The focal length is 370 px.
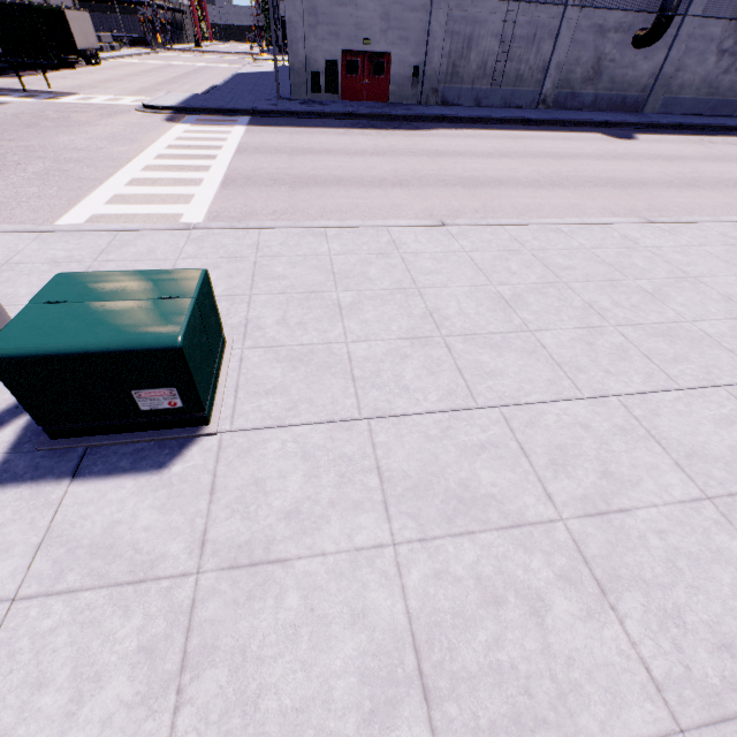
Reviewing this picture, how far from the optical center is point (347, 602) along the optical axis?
250 cm

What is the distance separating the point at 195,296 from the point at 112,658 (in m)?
2.65

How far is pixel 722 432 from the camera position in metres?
3.81

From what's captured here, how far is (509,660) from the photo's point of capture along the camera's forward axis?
2.30m

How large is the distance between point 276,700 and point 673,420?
4.36 meters

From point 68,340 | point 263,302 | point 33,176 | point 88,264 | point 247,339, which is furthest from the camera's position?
point 33,176

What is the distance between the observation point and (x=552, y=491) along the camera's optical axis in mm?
3205

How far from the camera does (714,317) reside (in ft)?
18.0

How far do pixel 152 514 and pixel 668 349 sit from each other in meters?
6.10

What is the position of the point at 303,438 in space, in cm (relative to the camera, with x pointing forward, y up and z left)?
(350, -66, 62)

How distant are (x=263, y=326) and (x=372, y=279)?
200cm

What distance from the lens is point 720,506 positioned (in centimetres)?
317

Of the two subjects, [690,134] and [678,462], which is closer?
[678,462]

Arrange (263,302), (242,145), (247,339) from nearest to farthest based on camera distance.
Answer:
(247,339) < (263,302) < (242,145)

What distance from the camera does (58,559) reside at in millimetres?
2613

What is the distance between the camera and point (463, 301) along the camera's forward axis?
550 centimetres

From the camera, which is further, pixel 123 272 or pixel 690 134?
pixel 690 134

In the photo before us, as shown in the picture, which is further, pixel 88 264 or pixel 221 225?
pixel 221 225

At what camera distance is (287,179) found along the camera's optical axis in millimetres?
10648

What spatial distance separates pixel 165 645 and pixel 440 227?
764 cm

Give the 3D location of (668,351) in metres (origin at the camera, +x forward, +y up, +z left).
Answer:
(4.79, 0.22, -3.90)

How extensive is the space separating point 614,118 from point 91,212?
2837 centimetres

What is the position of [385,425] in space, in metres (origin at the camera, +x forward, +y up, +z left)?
(3.66, -0.57, -0.17)
